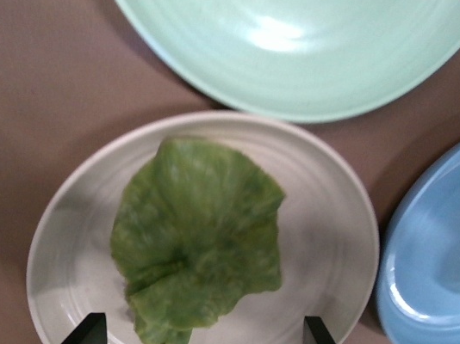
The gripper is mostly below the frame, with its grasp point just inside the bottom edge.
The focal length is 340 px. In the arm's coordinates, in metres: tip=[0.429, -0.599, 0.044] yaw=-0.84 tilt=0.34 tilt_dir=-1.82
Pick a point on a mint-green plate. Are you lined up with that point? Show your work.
Mint-green plate: pixel (299, 58)
Where the gripper would land: (200, 307)
Offset right in the image ≈ 0.059 m
Offset up in the image ≈ 0.126 m
Image right, in the arm's axes = (cos(yaw), sin(yaw)) = (cos(-0.84), sin(-0.84)) = (0.667, -0.745)
Image up, in the arm's axes = (-sin(yaw), cos(yaw)) = (0.745, 0.667)
Move = offset right × image right + offset up × image up = 0.059 × (0.667, -0.745) + 0.126 × (0.745, 0.667) = (0.133, 0.040) m
Goal = tip + move = (0.429, -0.599) + (0.133, 0.040) = (0.562, -0.559) m
Distance to move = √(0.133² + 0.040²) = 0.139 m
Lined up (within 0.02 m)? 0.139 ≥ 0.02, so no
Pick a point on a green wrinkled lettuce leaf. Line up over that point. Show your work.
Green wrinkled lettuce leaf: pixel (194, 236)
Where the gripper would land: (200, 307)
Offset right in the image ≈ 0.000 m
Offset up in the image ≈ 0.043 m
Image right, in the arm's axes = (cos(yaw), sin(yaw)) = (cos(-0.84), sin(-0.84)) = (0.667, -0.745)
Image up, in the arm's axes = (-sin(yaw), cos(yaw)) = (0.745, 0.667)
Move = offset right × image right + offset up × image up = 0.000 × (0.667, -0.745) + 0.043 × (0.745, 0.667) = (0.032, 0.029) m
Goal = tip + move = (0.429, -0.599) + (0.032, 0.029) = (0.461, -0.570) m
Distance to move = √(0.032² + 0.029²) = 0.043 m
Lined up already (within 0.02 m)? 0.043 ≥ 0.02, so no
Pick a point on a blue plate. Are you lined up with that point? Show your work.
Blue plate: pixel (437, 316)
Where the gripper would land: (200, 307)
Offset right in the image ≈ 0.190 m
Offset up in the image ≈ -0.063 m
Image right, in the arm's axes = (cos(yaw), sin(yaw)) = (cos(-0.84), sin(-0.84)) = (0.667, -0.745)
Image up, in the arm's axes = (-sin(yaw), cos(yaw)) = (0.745, 0.667)
Move = offset right × image right + offset up × image up = 0.190 × (0.667, -0.745) + (-0.063) × (0.745, 0.667) = (0.080, -0.184) m
Goal = tip + move = (0.429, -0.599) + (0.080, -0.184) = (0.509, -0.783) m
Distance to move = √(0.080² + (-0.184)²) = 0.201 m
Lined up (within 0.02 m)? 0.201 ≥ 0.02, so no
